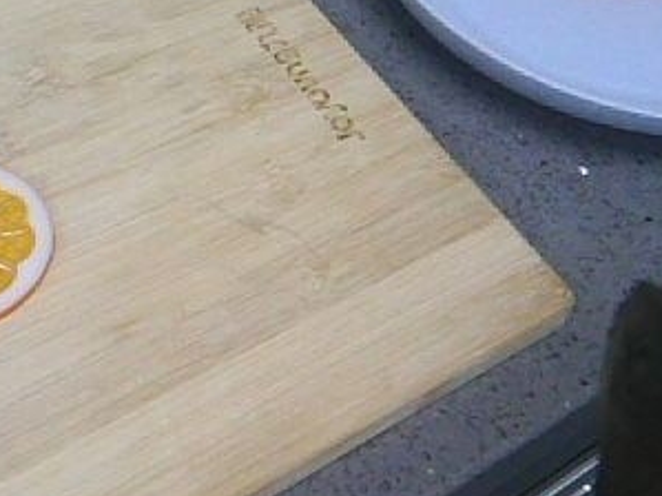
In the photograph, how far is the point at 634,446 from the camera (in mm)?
102

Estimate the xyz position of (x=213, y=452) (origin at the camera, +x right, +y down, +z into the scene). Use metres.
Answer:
(-0.032, 0.055, 0.296)

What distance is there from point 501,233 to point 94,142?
0.134m

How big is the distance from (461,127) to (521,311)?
83mm

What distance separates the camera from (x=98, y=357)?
0.305m

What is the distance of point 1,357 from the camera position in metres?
0.300

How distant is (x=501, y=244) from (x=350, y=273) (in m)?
0.050

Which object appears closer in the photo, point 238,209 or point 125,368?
point 125,368

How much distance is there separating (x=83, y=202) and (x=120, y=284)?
32mm

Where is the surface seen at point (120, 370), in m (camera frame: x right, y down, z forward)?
(-0.059, 0.034, 0.304)

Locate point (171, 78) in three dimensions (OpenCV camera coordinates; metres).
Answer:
(-0.055, -0.058, 0.369)

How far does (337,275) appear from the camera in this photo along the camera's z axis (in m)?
0.332

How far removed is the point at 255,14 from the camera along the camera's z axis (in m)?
0.390

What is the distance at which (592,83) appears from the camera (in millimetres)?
403

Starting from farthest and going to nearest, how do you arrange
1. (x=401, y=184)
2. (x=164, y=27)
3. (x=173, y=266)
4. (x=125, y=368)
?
(x=164, y=27) > (x=401, y=184) > (x=173, y=266) > (x=125, y=368)

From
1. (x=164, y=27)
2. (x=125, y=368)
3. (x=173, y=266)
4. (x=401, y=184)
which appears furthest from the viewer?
(x=164, y=27)

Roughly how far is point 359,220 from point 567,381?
79mm

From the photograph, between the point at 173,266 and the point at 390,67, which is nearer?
the point at 173,266

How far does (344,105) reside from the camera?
1.216 ft

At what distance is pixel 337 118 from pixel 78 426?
138 millimetres

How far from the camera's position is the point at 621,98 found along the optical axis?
400mm

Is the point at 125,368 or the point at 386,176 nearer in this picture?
the point at 125,368

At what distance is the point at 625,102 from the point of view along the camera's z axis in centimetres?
39.9
